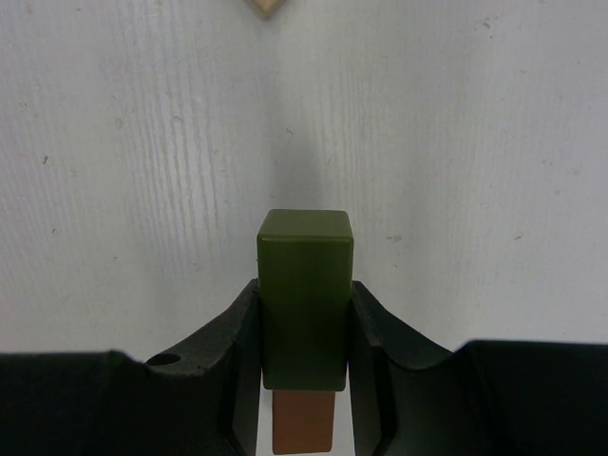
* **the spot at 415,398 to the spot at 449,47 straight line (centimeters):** 15.2
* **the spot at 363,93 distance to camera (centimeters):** 16.0
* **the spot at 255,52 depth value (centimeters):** 15.1
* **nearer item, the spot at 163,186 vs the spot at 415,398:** spot at 415,398
